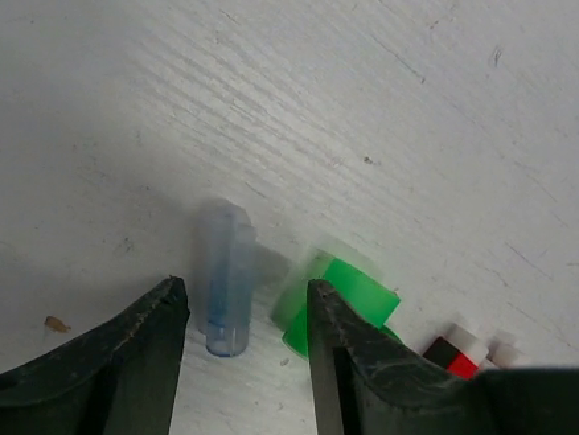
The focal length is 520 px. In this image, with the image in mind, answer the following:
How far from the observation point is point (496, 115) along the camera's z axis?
0.171m

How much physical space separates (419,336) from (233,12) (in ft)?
0.402

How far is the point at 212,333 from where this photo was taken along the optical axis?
0.514 feet

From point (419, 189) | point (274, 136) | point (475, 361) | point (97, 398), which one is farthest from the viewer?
point (475, 361)

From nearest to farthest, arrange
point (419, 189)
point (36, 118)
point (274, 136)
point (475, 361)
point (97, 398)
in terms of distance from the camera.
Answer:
point (97, 398), point (36, 118), point (274, 136), point (419, 189), point (475, 361)

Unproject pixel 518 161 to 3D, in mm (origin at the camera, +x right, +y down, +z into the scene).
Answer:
(77, -19, 179)

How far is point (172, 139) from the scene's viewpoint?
0.139 m

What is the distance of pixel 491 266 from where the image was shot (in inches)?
7.34

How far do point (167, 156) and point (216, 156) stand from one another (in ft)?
0.044

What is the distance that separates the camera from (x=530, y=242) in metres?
0.190

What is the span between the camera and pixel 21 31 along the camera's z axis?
12.0cm

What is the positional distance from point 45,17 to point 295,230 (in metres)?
0.087

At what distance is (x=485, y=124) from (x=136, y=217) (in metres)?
0.113

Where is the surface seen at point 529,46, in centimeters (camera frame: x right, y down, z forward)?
(7.6, -5.4, 16.9)

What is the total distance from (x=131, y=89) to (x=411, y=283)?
0.356 ft

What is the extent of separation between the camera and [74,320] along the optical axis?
0.142 metres

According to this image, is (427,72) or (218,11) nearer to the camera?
(218,11)

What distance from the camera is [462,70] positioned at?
16.3cm

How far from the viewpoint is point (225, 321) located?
6.18 inches

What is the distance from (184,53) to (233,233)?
0.051 metres

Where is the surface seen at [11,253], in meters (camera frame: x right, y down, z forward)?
(-0.073, 0.009, 0.132)

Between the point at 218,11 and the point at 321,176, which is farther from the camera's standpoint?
the point at 321,176
